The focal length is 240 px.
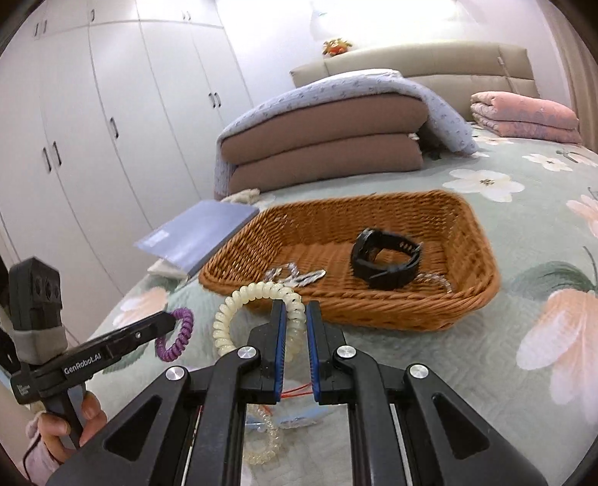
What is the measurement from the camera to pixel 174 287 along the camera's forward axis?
14.99 inches

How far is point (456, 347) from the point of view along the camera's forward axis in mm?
149

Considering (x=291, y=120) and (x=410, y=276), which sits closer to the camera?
(x=410, y=276)

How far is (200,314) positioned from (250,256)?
0.107 metres

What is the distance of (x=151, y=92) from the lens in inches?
39.37

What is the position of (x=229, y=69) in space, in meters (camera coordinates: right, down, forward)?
(-0.599, -1.506, 1.569)

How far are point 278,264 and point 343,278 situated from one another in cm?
10.3

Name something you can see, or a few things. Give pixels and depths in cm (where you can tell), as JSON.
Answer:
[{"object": "clear coil bracelet", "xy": [265, 440]}, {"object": "black watch", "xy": [387, 258], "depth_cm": 25.7}, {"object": "clear bead bracelet", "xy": [437, 279]}, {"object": "cream coil bracelet", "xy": [236, 298]}]

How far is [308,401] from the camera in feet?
0.506

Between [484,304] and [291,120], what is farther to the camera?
[291,120]

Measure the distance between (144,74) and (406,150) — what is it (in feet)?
4.966

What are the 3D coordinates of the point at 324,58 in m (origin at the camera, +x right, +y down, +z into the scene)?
(0.204, -1.425, 1.395)

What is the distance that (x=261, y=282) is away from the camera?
0.457 feet

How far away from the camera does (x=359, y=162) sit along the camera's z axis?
58.1 cm

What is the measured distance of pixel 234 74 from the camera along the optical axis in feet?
5.359

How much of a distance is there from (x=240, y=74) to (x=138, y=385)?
2320 mm

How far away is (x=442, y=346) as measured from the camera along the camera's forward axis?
0.511 feet

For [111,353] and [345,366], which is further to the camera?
[111,353]
